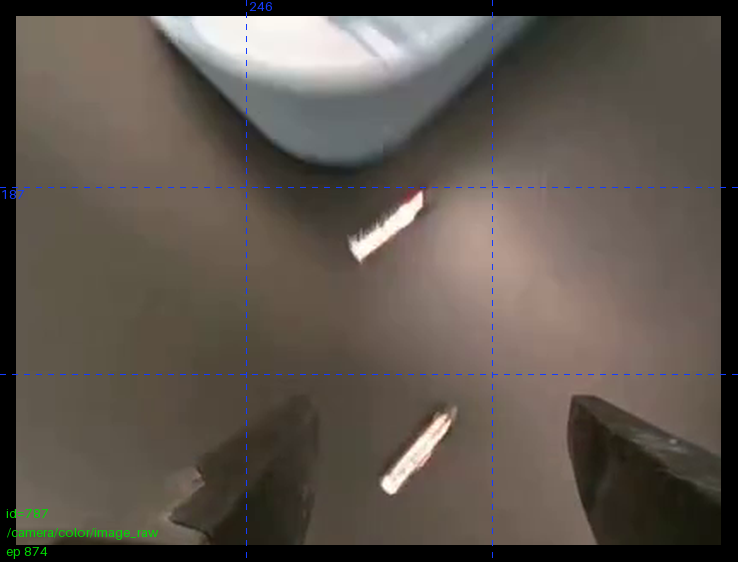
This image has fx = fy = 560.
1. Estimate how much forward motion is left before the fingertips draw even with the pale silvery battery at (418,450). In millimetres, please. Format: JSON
{"result_mm": 121}
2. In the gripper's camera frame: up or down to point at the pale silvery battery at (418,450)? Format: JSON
{"result": "down"}
